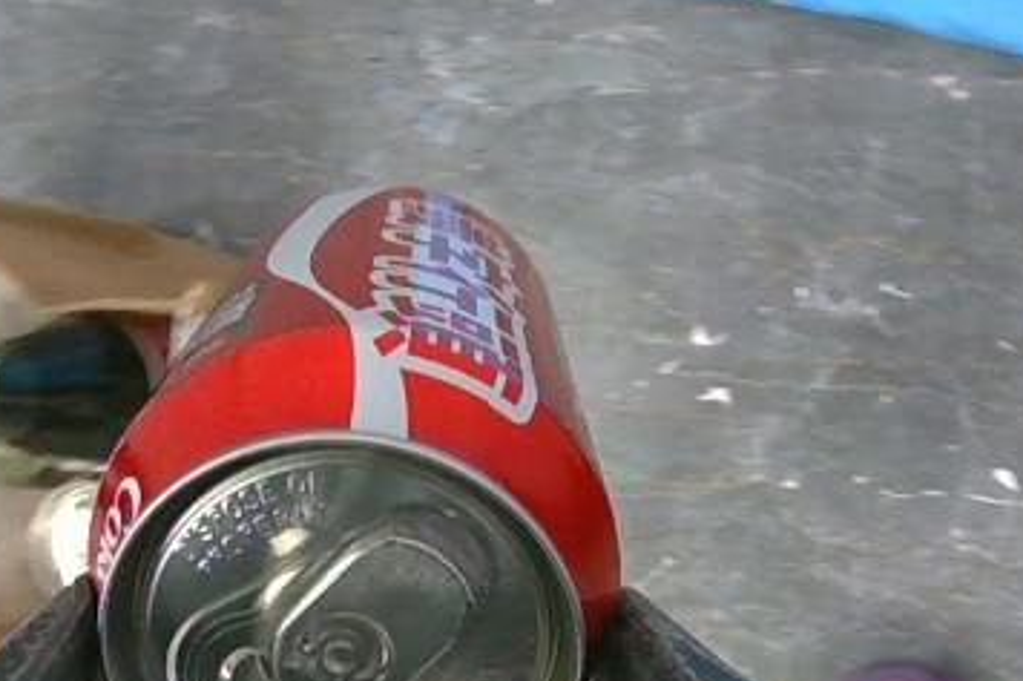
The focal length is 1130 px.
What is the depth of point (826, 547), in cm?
45.0
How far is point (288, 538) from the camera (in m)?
0.125
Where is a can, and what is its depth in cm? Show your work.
Pixel: (357, 564)
Opposite edges: (101, 597), (592, 451)
Apparent span = √((592 − 101)² + (597 − 451)²) = 512 px
Real span ≈ 6.0 cm
Depth = focal length × real span / apparent span = 1130 × 6.0 / 512 = 13.2 cm
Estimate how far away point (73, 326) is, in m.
0.379
